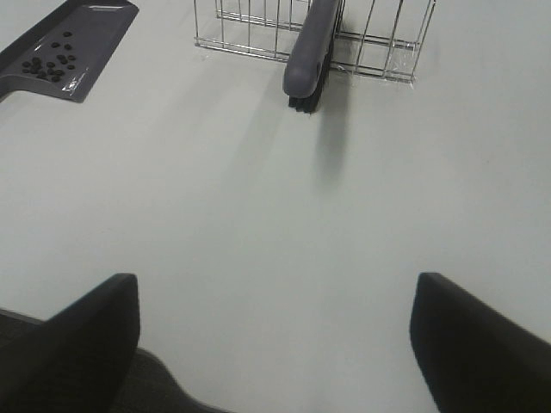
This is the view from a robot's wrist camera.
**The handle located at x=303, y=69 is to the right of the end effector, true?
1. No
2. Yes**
2.

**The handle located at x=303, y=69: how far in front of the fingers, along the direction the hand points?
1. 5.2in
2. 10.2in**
2.

